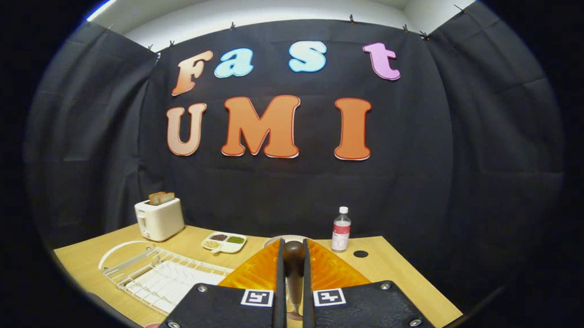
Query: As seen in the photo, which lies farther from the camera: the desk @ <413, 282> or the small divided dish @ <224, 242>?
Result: the small divided dish
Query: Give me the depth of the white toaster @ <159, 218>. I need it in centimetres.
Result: 52.9 cm
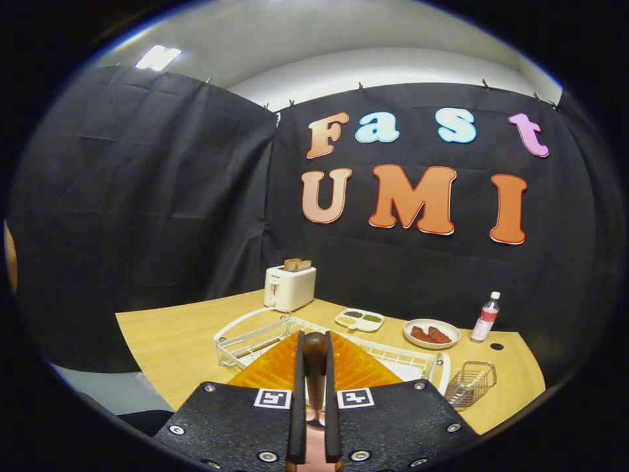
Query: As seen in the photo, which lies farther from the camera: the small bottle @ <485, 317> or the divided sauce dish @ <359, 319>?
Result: the divided sauce dish
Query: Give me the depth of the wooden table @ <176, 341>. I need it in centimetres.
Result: 38.5 cm
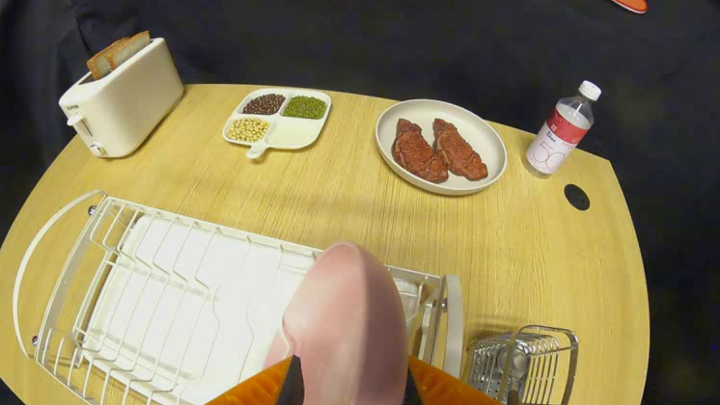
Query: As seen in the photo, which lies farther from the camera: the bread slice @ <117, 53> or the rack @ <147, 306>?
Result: the bread slice
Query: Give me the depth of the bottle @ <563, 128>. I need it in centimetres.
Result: 34.9 cm
